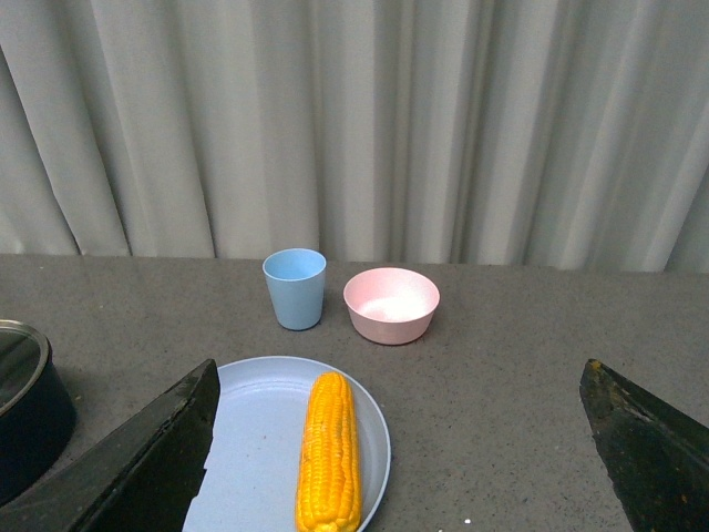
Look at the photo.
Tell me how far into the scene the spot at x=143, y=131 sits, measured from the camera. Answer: 0.594 metres
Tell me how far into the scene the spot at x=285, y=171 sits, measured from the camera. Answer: 0.632 metres
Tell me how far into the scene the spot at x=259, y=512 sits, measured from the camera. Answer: 0.347 metres
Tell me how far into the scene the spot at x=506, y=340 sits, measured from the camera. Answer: 0.536 metres
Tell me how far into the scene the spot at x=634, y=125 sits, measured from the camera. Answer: 0.605 metres
